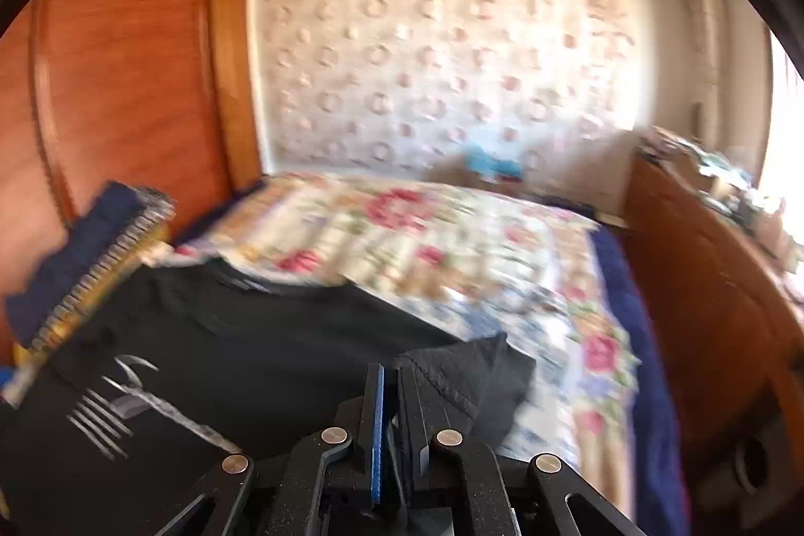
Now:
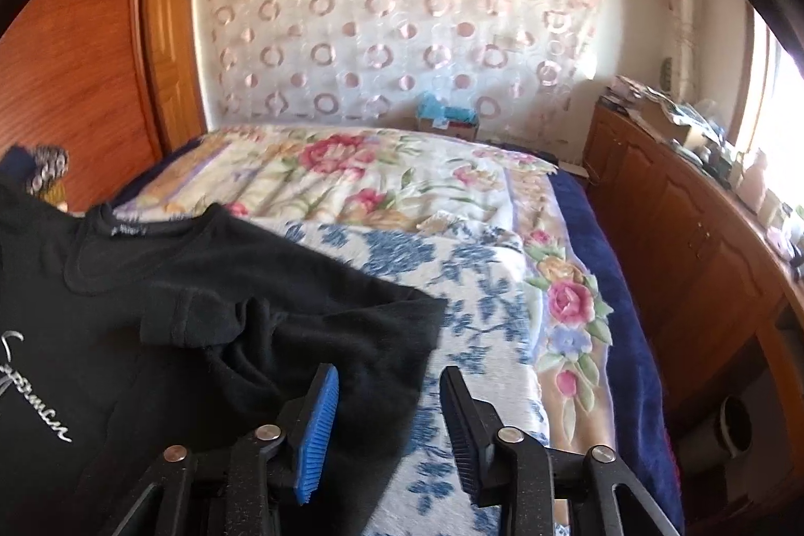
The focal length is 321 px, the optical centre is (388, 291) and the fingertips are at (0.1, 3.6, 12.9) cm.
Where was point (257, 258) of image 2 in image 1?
[392, 329]
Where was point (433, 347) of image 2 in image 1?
[491, 386]
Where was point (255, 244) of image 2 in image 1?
[388, 318]
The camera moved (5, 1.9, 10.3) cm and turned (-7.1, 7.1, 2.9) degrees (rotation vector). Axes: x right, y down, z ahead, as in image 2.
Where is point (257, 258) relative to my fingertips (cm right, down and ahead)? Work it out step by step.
Same point in image 1: (392, 329)
Lens distortion: too large to triangulate
Depth by eye ≈ 18.9 cm
Right of the camera ≈ -8.2 cm
Down from the camera ≈ -2.0 cm
From the fingertips = (right, down, depth) - fingertips = (-8.2, -2.0, 18.9) - (0.1, 3.6, 12.9) = (-8.3, -5.6, 6.0) cm
Between the fingers? no
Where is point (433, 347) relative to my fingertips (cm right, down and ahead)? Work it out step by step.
Same point in image 1: (491, 386)
Lens distortion: too large to triangulate
Depth by eye ≈ 14.4 cm
Right of the camera = (x - centre x) × depth / focal length = (433 - 388) × 14.4 / 321 = 2.0 cm
Down from the camera = (y - centre y) × depth / focal length = (347 - 291) × 14.4 / 321 = 2.5 cm
From the fingertips = (right, down, depth) - fingertips = (2.0, 2.5, 14.4) - (0.1, 3.6, 12.9) = (1.9, -1.1, 1.5) cm
Between the fingers? no
